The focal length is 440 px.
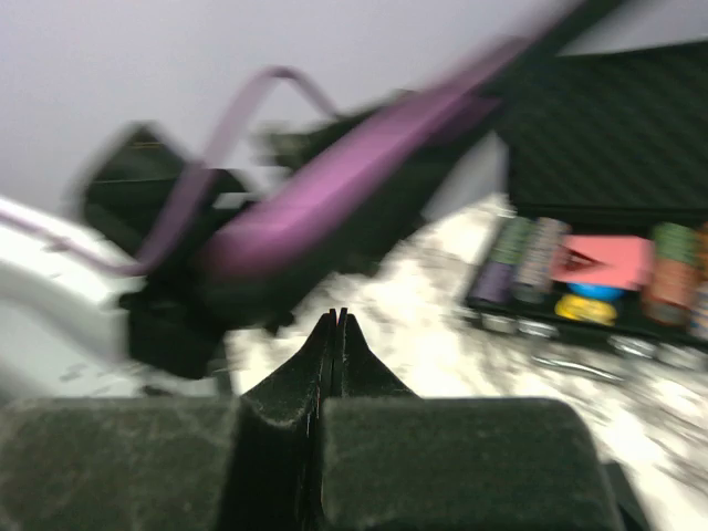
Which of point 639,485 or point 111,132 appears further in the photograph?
point 111,132

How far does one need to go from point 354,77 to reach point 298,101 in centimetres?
8.9

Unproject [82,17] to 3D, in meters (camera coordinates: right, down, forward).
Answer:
(-0.306, -0.279, 0.479)

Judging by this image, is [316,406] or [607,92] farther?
[607,92]

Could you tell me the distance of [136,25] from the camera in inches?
19.69

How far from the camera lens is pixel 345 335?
12.1 centimetres

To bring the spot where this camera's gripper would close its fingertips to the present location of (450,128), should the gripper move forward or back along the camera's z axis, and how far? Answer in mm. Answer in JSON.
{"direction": "back", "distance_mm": 63}

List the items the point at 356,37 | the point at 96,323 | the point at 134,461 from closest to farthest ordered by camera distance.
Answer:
the point at 134,461 < the point at 96,323 < the point at 356,37

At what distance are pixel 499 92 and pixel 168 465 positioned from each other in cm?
8.6

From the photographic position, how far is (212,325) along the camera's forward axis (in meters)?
0.262

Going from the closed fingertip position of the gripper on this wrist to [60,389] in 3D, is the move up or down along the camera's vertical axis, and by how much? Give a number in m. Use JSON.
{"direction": "down", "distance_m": 0.086}

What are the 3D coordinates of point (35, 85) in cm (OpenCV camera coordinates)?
(-37.0, -21.0, 49.5)

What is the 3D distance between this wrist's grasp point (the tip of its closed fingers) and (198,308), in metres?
0.137

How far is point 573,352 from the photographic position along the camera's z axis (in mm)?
489

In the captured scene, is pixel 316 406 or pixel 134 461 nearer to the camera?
pixel 134 461

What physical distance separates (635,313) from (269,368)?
18.46 inches

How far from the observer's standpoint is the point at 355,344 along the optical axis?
4.47 inches

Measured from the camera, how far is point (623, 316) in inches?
19.16

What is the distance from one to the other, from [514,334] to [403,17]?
0.457 m

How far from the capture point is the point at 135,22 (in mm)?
498

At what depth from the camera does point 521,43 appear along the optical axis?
0.089 metres

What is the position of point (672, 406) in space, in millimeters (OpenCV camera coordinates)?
(303, 133, 413)

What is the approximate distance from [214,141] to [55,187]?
0.684 ft

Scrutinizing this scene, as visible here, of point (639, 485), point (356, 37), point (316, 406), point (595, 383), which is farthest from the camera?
point (356, 37)

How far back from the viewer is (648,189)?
56.1 cm

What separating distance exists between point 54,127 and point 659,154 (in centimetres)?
74.7

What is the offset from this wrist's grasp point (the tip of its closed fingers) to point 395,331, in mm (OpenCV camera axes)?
(59, 68, 451)
